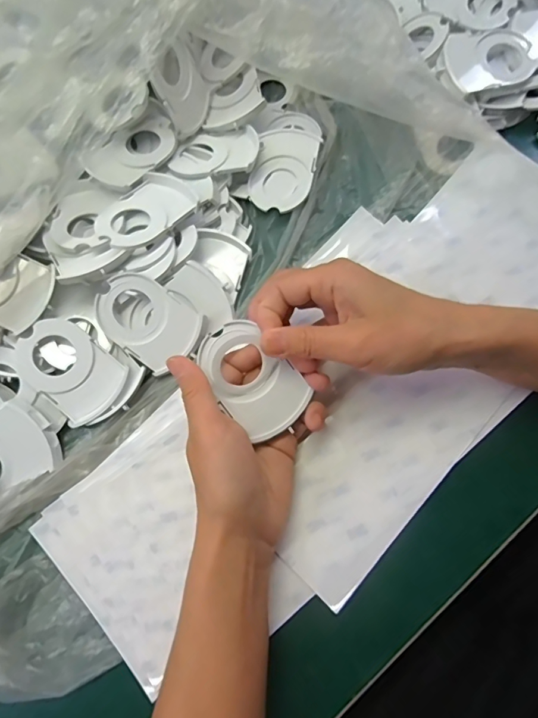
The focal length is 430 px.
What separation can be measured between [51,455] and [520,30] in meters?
0.512

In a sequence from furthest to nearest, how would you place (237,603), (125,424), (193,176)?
(193,176) > (125,424) > (237,603)

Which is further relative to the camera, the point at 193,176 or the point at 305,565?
the point at 193,176

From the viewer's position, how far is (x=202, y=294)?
1.088ft

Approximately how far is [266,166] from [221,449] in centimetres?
25.5

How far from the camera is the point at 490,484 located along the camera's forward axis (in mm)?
296

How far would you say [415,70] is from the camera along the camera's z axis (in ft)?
1.117

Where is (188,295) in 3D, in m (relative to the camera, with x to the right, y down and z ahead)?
(-0.061, -0.048, 0.329)

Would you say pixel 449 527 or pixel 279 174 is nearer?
pixel 449 527

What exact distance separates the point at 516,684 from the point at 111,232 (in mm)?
446

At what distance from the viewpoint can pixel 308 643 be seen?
26.5 cm

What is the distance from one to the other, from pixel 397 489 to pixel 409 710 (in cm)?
19.0

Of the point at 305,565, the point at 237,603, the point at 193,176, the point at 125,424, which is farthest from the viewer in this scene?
the point at 193,176

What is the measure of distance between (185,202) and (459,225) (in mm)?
219

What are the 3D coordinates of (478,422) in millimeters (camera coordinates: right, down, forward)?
(144, 43, 295)

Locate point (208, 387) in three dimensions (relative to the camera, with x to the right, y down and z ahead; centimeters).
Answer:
(-3.7, 1.7, 26.1)

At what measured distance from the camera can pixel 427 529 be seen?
0.289 m

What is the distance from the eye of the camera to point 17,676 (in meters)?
0.261

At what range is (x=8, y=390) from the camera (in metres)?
0.327

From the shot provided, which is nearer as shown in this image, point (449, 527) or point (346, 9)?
point (449, 527)

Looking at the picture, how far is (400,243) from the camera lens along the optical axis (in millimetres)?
346

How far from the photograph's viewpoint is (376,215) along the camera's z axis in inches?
14.11

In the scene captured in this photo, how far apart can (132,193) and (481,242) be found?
0.919ft
